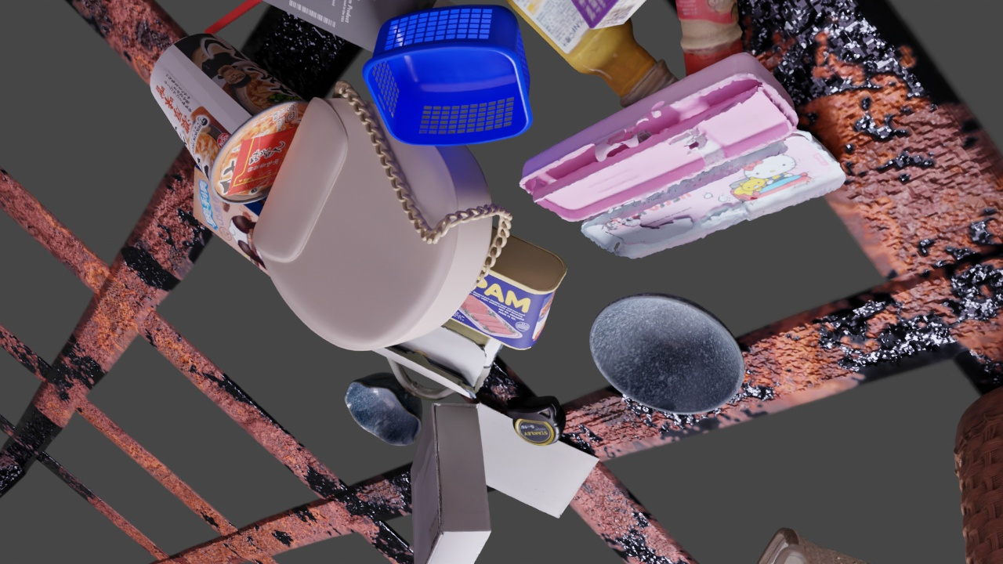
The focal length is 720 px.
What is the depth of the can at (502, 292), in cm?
70.5
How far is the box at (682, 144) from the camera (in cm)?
54.0
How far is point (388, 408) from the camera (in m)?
0.89
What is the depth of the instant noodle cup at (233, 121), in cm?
67.5
